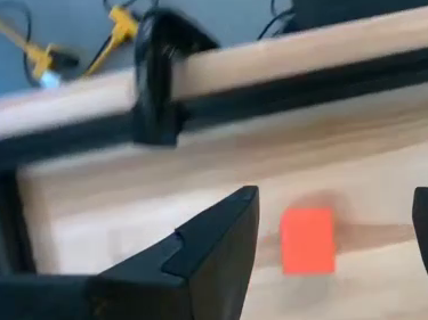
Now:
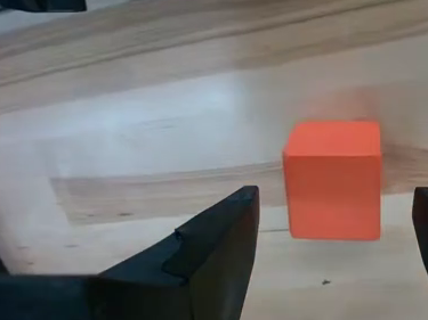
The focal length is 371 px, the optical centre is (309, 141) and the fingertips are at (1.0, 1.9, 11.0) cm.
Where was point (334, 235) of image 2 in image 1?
[309, 269]
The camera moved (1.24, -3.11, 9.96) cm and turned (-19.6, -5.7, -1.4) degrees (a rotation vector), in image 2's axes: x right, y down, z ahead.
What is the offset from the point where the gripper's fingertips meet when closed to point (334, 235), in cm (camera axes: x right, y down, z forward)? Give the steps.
Same point in image 1: (309, 269)
Lens distortion: small
With the camera's turn undone = (309, 269) rotated by (19.6, 5.7, 1.4) degrees = (344, 138)
Disparity in y = 138 - 235 = -97 px
Pixels from centre = 138 - 141 = -3 px
Depth = (focal length * move down - pixels from centre * move ahead) / disparity = (371 * (-3.11) - (-3) * 9.96) / (-97) = (-1153.81 - (-29.88)) / (-97) = -1123.93 / (-97) = 11.6 cm
Right of the camera = (x - centre x) * depth / focal length = (334 - 309) * 11.6 / 371 = 0.8 cm
Down from the camera = (y - centre y) * depth / focal length = (235 - 141) * 11.6 / 371 = 2.9 cm
Offset = (right, down, depth) - fingertips = (0.8, 2.9, 11.6) - (1.0, 1.9, 11.0) = (-0.2, 1.0, 0.6) cm
If I closed now, would that point be between the fingertips? maybe
